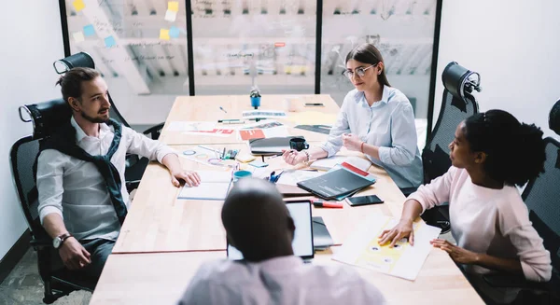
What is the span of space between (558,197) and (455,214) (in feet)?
1.23

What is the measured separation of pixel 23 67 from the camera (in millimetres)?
3090

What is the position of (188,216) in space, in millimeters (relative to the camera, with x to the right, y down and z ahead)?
(-329, 231, 1808)

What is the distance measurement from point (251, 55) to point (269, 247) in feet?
12.3

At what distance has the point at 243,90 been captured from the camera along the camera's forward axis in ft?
15.1

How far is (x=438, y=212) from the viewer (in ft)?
7.92

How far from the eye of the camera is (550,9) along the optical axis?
2.92 m

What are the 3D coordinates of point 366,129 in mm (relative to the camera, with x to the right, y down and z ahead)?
(433, -117, 2531)

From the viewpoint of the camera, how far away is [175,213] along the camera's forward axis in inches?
72.5

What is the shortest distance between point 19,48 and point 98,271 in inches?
71.3

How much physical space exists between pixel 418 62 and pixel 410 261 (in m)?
3.44

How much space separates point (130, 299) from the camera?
4.28ft

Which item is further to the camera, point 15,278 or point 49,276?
point 15,278

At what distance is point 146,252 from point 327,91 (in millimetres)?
3298

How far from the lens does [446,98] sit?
264cm

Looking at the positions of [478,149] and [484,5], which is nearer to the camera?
[478,149]

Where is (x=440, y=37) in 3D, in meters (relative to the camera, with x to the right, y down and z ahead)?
(1.44, -1.03, 4.54)

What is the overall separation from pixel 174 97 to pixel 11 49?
1720 millimetres

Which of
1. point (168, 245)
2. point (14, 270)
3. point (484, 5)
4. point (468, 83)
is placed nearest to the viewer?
point (168, 245)

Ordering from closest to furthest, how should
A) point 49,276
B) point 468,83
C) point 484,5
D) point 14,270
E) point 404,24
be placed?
point 49,276
point 468,83
point 14,270
point 484,5
point 404,24

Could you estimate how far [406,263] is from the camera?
1.47 metres

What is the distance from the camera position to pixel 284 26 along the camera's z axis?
175 inches

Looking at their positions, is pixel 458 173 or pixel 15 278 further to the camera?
pixel 15 278
